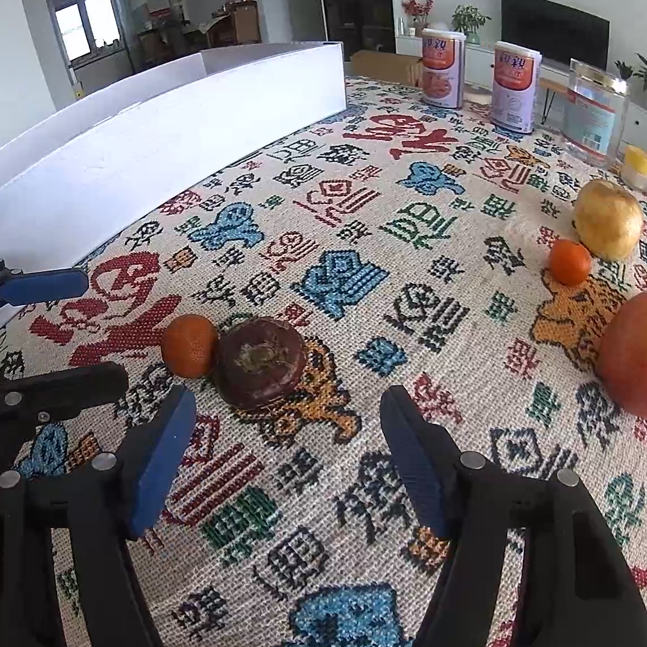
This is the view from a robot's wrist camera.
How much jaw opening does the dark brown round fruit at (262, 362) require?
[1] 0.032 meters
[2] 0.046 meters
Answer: 2
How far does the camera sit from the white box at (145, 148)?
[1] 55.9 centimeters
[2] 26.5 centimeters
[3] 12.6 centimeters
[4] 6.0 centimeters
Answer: 2
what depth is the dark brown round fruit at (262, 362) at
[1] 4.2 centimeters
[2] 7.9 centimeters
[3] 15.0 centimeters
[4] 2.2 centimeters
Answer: 3
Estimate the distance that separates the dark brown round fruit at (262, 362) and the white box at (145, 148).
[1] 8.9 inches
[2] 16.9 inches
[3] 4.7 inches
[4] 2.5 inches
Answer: 1
